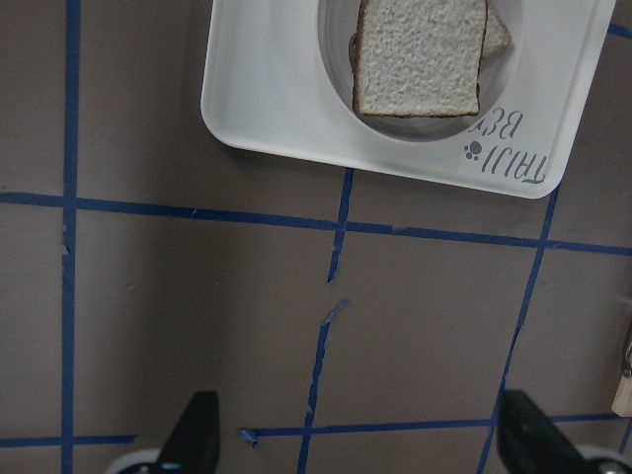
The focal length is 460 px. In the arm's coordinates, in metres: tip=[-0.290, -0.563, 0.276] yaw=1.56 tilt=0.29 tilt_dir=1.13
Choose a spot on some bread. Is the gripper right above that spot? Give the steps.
Bread: at (418, 46)
Where the gripper would land: (252, 234)
Offset right in the picture ≈ 0.147 m
Offset up in the picture ≈ 0.161 m
Picture right, in the arm's axes = (cos(yaw), sin(yaw)) = (cos(1.56), sin(1.56)) = (0.011, 1.000)
Picture up, in the arm's axes = (-sin(yaw), cos(yaw)) = (-1.000, 0.011)
Move = offset right * picture right + offset up * picture up = 0.147 * (0.011, 1.000) + 0.161 * (-1.000, 0.011) = (-0.159, 0.149) m
Goal = tip + move = (-0.290, -0.563) + (-0.159, 0.149) = (-0.449, -0.414) m
Length of the move = sqrt((-0.159)^2 + 0.149^2) = 0.218 m
Lined up (within 0.02 m)? 0.218 >= 0.02, so no
